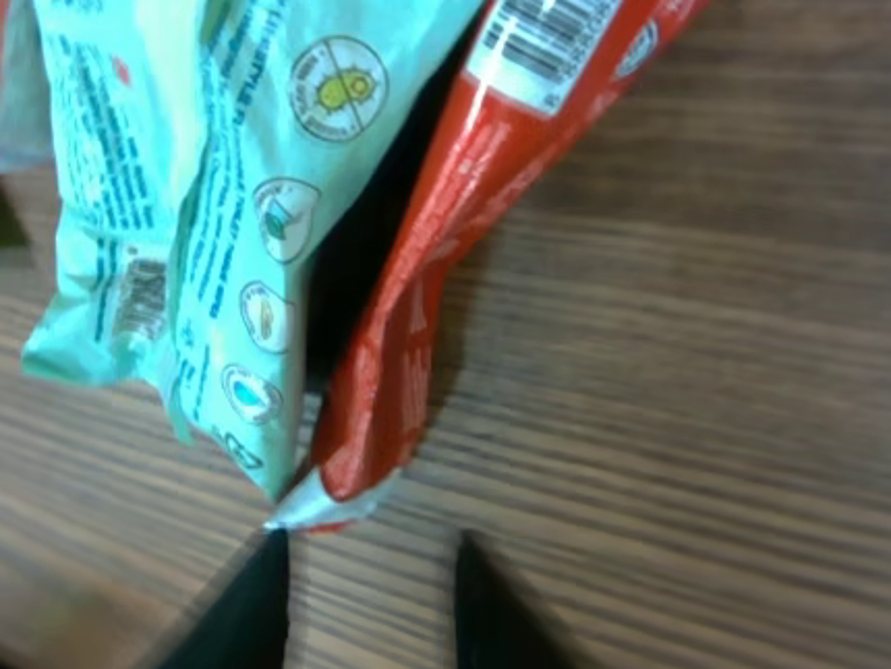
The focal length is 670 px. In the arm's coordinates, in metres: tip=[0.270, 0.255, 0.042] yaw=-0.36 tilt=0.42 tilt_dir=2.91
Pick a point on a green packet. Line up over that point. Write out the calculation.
Green packet: at (245, 54)
Where the gripper would land: (477, 373)
Gap right in the image ≈ -0.024 m
Gap up in the image ≈ 0.065 m
Image right, in the arm's axes = (cos(yaw), sin(yaw)) = (cos(-0.36), sin(-0.36)) = (0.936, -0.352)
Image up, in the arm's axes = (-sin(yaw), cos(yaw)) = (0.352, 0.936)
Move = gap right · image right + gap up · image up = -0.024 · (0.936, -0.352) + 0.065 · (0.352, 0.936) = (0.000, 0.069) m
Goal = tip + move = (0.270, 0.255) + (0.000, 0.069) = (0.270, 0.324) m
Length of the move = √(0.000² + 0.069²) = 0.069 m
Already lined up (within 0.02 m)? 0.069 ≥ 0.02, so no
